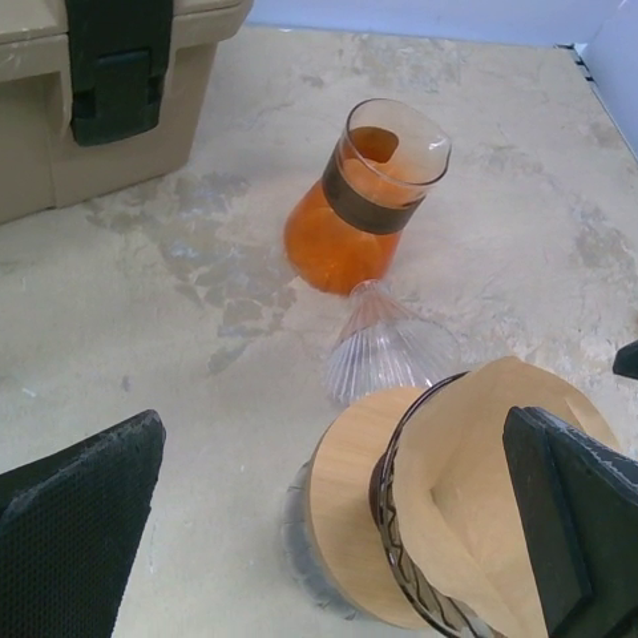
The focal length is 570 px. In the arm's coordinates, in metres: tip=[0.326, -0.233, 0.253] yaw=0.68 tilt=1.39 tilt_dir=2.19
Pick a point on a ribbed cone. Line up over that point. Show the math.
Ribbed cone: at (395, 351)
Going straight down, the gripper lands at: (217, 555)
Offset right in the picture ≈ 0.112 m
Offset up in the picture ≈ 0.153 m
Picture right, in the arm's axes = (cos(yaw), sin(yaw)) = (cos(0.68), sin(0.68)) = (0.778, 0.629)
Picture up, in the arm's axes = (-sin(yaw), cos(yaw)) = (-0.629, 0.778)
Move = offset right * picture right + offset up * picture up = 0.112 * (0.778, 0.629) + 0.153 * (-0.629, 0.778) = (-0.009, 0.189) m
Target = tip + move = (0.326, -0.233) + (-0.009, 0.189) = (0.317, -0.044) m
Distance to move = sqrt((-0.009)^2 + 0.189^2) = 0.189 m
Lined up already (within 0.02 m)? 0.189 >= 0.02, so no
